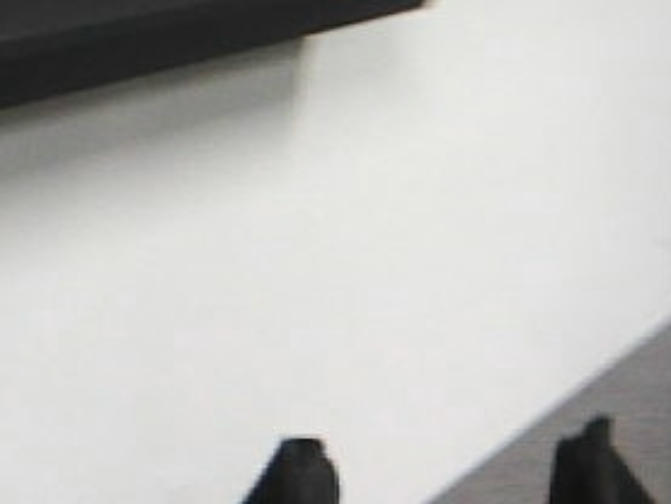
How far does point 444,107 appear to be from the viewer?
611 mm

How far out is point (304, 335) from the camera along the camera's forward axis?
57.1cm

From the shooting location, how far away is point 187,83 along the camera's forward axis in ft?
1.592

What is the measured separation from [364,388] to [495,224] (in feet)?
0.415

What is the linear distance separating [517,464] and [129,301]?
0.998ft

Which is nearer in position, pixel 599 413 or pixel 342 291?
pixel 342 291

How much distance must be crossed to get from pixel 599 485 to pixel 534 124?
0.595m

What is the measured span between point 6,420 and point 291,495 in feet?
1.268

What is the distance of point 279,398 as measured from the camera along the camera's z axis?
1.866 feet

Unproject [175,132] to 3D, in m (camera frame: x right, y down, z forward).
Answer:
(-0.064, -0.049, 0.486)

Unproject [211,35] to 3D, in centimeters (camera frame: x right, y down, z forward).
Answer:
(-4.1, -7.2, 39.8)

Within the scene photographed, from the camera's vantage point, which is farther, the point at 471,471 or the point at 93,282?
the point at 471,471

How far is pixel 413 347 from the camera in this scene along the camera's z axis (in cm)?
63.7

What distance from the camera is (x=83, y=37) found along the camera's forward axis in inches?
14.10

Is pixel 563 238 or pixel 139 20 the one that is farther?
pixel 563 238

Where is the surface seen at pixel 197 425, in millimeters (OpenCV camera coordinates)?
(-60, 75, 535)

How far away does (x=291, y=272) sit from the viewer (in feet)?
1.823

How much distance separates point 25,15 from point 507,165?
362mm

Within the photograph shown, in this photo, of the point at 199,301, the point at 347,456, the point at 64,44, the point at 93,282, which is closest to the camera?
the point at 64,44

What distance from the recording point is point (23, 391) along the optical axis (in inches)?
18.24

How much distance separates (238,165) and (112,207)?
0.212 ft

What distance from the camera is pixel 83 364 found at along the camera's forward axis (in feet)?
1.575

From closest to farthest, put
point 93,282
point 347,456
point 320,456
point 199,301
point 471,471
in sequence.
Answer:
point 320,456, point 93,282, point 199,301, point 347,456, point 471,471
